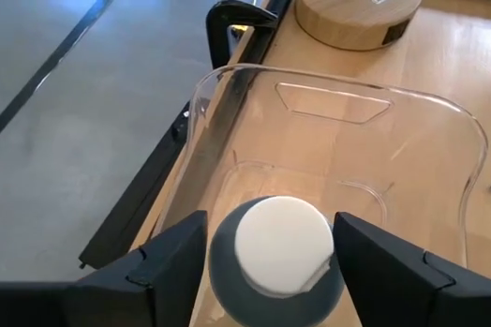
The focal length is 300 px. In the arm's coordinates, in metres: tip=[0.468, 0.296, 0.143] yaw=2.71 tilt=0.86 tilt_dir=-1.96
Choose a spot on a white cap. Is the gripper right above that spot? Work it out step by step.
White cap: at (283, 238)
Where the gripper would land: (269, 224)
Gap right in the image: about 0.004 m
Gap up in the image: about -0.010 m
Image right, in the arm's axes = (cos(yaw), sin(yaw)) = (cos(2.71), sin(2.71)) = (-0.908, 0.418)
Image up, in the arm's axes = (-sin(yaw), cos(yaw)) = (-0.418, -0.908)
Move = gap right * image right + gap up * image up = 0.004 * (-0.908, 0.418) + (-0.010) * (-0.418, -0.908) = (0.001, 0.011) m
Target = tip + move = (0.468, 0.296) + (0.001, 0.011) = (0.469, 0.307) m
Length of the move = sqrt(0.001^2 + 0.011^2) = 0.011 m
Lined up (within 0.02 m)? 0.011 < 0.02, so yes
